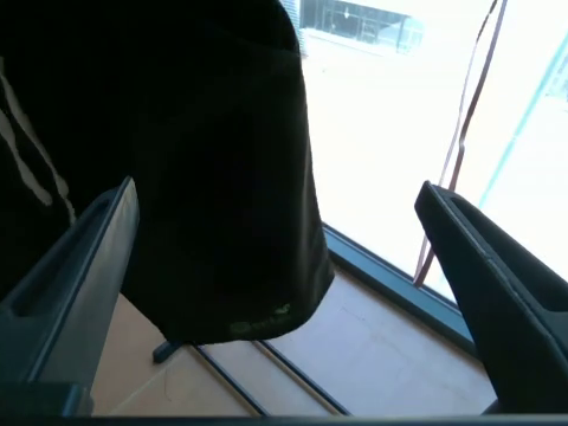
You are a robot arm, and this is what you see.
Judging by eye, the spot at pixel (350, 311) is 1.38 m from the camera.
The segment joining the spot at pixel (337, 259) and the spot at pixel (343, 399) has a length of 0.52 m.
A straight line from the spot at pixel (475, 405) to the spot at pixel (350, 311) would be 0.45 m long.
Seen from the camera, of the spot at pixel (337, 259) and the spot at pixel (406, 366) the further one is the spot at pixel (337, 259).
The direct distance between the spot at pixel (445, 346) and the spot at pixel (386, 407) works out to 0.31 m.
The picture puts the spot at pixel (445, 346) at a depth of 1.30 m.
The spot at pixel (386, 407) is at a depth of 1.15 m.
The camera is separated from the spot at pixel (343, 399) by 1.16 m.
